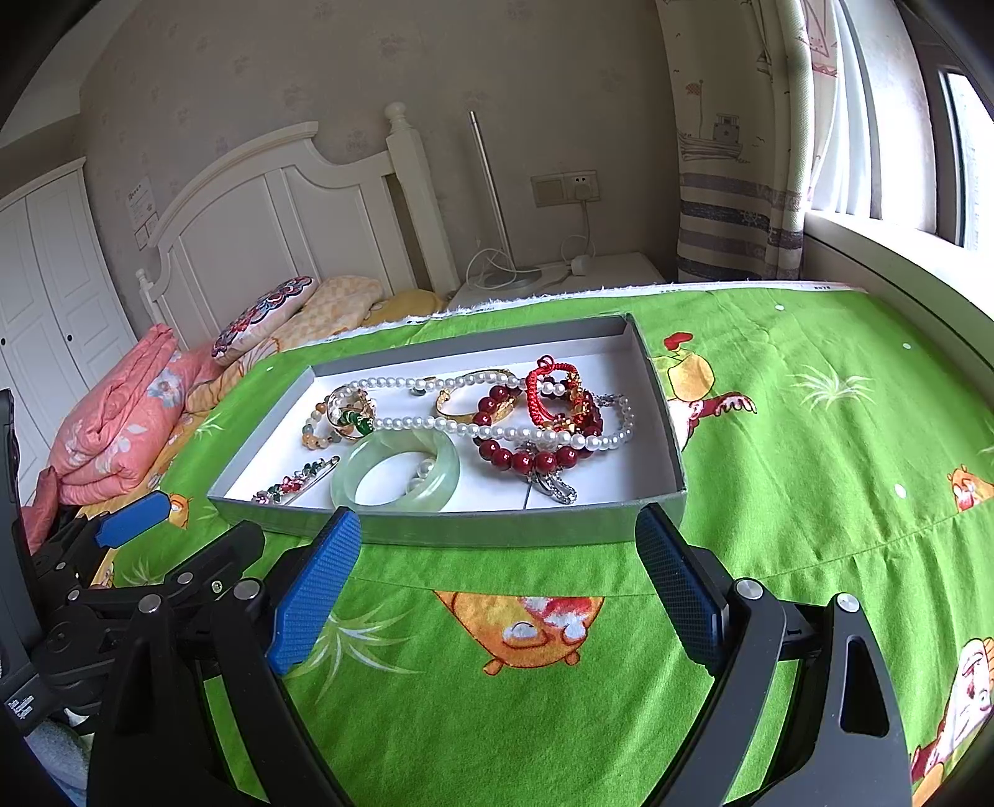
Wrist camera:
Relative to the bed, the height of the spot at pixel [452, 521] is 2.4 cm.
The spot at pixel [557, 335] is 1.9 cm above the bed.
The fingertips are 4.7 cm off the bed.
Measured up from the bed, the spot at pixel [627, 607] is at 0.0 cm.
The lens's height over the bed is 15.2 cm.
